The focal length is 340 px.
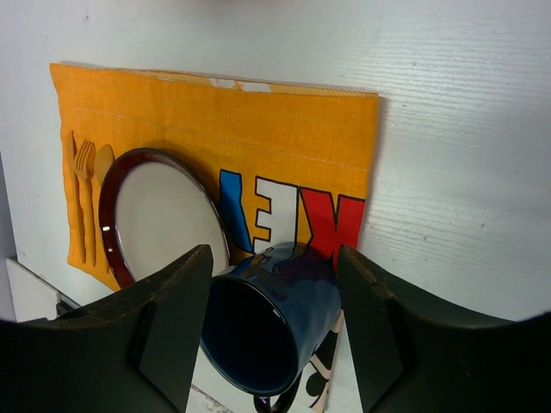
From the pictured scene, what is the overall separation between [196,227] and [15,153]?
42.1 cm

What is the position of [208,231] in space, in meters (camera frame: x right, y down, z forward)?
(-0.061, 0.026, 0.327)

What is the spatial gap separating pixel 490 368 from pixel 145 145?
14.13 inches

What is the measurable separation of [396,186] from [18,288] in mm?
750

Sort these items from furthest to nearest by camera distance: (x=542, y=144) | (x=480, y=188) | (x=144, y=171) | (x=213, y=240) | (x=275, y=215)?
(x=144, y=171), (x=213, y=240), (x=275, y=215), (x=480, y=188), (x=542, y=144)

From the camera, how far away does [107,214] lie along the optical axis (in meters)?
0.40

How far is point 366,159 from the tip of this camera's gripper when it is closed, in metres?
0.12

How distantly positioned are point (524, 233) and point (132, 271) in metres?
0.39

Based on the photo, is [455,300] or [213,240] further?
[213,240]

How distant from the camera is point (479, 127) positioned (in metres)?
0.20

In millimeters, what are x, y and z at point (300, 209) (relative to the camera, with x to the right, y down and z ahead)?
(22, 3, 273)

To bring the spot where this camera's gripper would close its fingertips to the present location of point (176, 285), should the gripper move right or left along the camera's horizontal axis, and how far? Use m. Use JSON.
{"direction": "left", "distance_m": 0.028}

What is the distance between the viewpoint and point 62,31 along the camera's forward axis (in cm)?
40.4

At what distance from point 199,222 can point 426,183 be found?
206mm

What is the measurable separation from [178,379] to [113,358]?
0.04 meters

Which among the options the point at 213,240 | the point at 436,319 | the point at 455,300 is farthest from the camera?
the point at 213,240

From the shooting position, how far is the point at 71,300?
1.819 feet

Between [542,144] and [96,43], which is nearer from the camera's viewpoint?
[542,144]

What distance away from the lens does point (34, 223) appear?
564 millimetres

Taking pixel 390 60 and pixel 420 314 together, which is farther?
pixel 390 60

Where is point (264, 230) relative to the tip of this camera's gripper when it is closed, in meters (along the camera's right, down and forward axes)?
(-0.007, 0.001, 0.149)

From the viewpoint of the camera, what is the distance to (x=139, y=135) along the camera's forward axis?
1.174ft

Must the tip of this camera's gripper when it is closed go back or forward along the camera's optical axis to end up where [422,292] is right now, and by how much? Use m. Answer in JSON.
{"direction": "back", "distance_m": 0.060}

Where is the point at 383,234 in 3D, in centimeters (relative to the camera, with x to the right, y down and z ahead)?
(8.1, 2.1, 24.6)

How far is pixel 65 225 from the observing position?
0.51 metres

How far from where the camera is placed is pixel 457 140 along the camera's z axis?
208mm

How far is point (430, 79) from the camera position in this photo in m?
0.21
